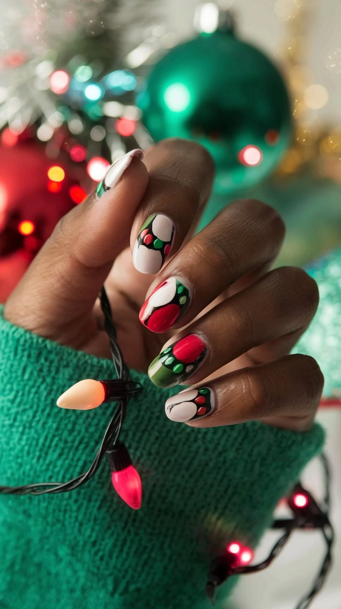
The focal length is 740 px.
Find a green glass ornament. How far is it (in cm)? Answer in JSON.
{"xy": [221, 106], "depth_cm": 28.3}
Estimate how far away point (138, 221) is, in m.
0.150
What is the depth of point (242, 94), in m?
0.282
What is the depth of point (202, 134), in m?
0.290
